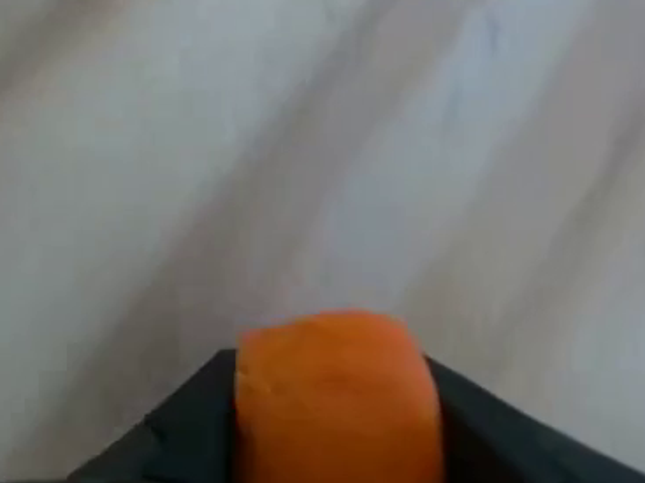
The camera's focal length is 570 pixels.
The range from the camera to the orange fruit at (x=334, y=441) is 7.6 centimeters.
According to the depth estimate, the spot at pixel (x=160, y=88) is 11.1 centimeters from the camera.
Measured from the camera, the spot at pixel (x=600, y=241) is 13.6 centimeters away.
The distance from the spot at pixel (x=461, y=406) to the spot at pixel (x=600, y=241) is 7.4 centimeters.
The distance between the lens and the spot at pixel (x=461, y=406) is 8.1 centimeters.
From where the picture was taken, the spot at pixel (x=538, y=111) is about 13.6 centimeters away.
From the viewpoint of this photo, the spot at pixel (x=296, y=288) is 11.3 centimeters away.
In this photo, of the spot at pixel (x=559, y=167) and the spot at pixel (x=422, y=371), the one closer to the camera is the spot at pixel (x=422, y=371).
